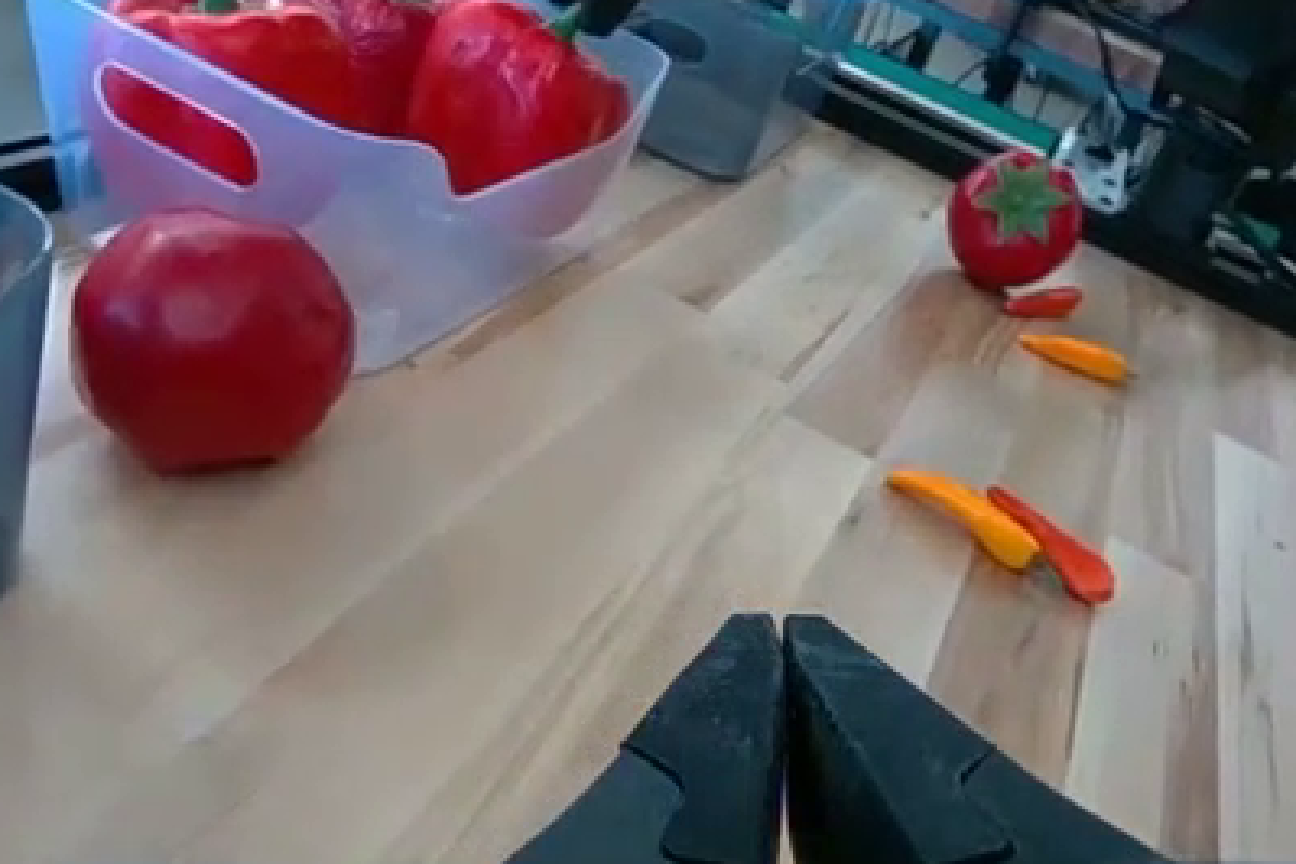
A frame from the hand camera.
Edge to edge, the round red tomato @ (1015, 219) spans 2.5 inches.
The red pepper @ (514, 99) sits 14.1 inches from the camera.
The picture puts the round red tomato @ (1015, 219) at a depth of 20.4 inches.
